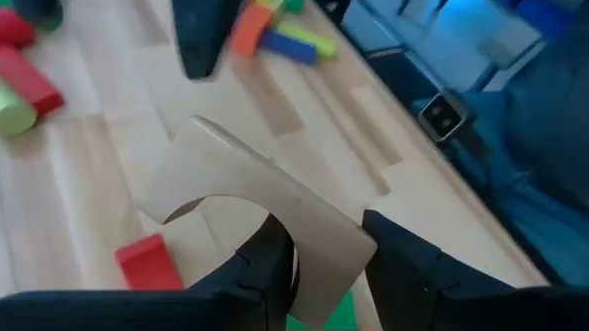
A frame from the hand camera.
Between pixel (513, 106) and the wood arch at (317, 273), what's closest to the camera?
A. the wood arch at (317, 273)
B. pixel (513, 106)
A.

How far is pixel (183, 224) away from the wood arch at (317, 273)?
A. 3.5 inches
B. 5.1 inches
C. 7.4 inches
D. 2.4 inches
C.

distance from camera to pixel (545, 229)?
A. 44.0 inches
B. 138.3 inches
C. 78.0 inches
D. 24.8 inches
D.

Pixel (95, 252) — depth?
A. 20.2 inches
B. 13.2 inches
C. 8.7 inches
C.

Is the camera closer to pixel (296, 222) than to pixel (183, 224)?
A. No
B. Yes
B.

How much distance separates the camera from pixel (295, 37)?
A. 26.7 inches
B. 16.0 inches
B.

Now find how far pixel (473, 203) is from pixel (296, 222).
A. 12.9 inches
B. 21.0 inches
A.

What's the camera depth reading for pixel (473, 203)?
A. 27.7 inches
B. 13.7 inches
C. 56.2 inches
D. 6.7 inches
B.

